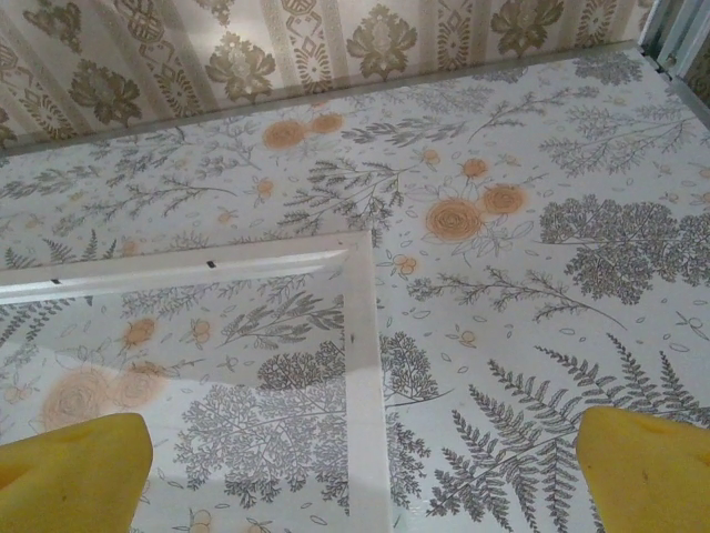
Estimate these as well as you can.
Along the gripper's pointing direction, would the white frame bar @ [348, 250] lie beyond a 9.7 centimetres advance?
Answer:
Yes.
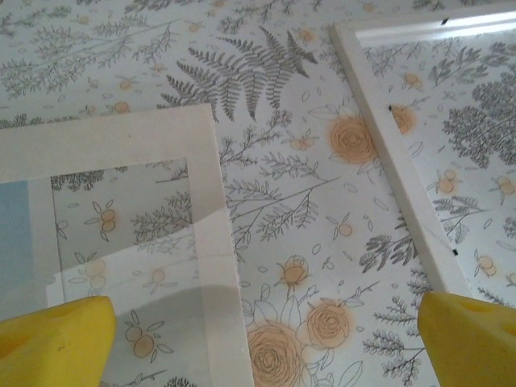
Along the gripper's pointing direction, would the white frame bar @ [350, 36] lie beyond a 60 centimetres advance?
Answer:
No.
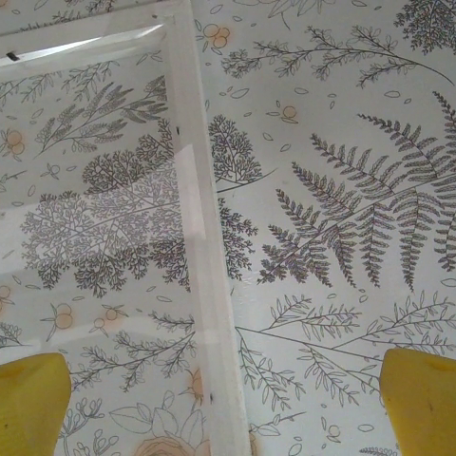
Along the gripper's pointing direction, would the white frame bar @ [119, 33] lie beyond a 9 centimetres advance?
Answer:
Yes.
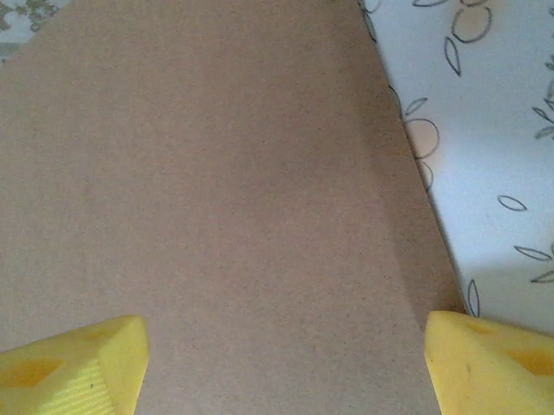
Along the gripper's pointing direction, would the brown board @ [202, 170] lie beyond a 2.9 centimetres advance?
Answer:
Yes.
